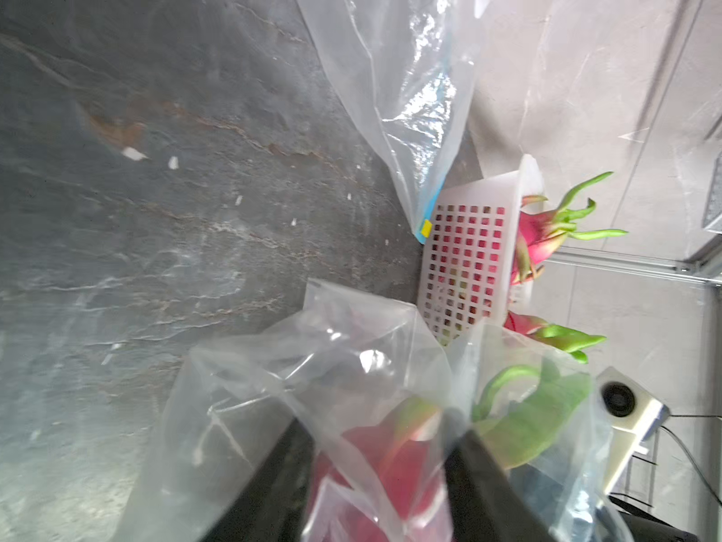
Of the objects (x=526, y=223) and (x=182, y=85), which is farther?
(x=526, y=223)

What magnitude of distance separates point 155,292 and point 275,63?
0.127m

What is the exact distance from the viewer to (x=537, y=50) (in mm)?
338

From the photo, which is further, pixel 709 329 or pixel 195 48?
pixel 709 329

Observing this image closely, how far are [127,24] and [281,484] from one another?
0.155 metres

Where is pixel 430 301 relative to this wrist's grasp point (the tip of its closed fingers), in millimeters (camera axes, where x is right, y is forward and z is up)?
(75, 248, 15)

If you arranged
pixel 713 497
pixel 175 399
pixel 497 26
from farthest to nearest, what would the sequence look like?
pixel 713 497, pixel 497 26, pixel 175 399

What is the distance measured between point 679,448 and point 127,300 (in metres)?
0.975

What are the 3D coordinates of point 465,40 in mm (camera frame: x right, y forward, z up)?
(61, 170, 127)

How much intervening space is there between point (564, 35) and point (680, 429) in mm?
790

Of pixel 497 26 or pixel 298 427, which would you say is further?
pixel 497 26

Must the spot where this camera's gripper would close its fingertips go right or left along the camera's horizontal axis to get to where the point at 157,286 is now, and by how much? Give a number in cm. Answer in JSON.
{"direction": "left", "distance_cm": 9.5}

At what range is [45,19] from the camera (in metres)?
0.100

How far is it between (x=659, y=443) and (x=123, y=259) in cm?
96.9

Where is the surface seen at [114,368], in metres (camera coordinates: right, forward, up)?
(-0.101, 0.133, -0.037)

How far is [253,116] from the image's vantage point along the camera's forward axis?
162 mm

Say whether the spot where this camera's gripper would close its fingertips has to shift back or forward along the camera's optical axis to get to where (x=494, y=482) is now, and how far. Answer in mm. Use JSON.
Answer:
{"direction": "back", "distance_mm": 30}

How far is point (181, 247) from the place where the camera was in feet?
0.475

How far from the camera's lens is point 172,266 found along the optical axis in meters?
0.143

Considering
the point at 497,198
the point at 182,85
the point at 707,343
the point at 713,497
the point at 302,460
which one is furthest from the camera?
the point at 707,343

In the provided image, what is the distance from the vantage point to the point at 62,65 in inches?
4.13

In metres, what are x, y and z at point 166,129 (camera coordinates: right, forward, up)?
(-0.082, 0.131, 0.056)

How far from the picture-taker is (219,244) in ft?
0.522

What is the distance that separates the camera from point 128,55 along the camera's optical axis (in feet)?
0.385

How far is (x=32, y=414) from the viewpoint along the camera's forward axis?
0.379 feet

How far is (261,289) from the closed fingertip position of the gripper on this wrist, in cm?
11.4

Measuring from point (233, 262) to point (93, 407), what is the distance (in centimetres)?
7.7
